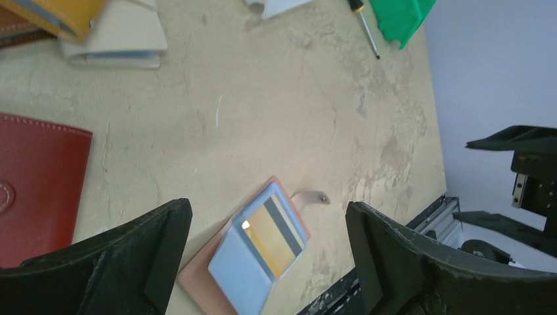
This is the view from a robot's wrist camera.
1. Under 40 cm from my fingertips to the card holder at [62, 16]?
Yes
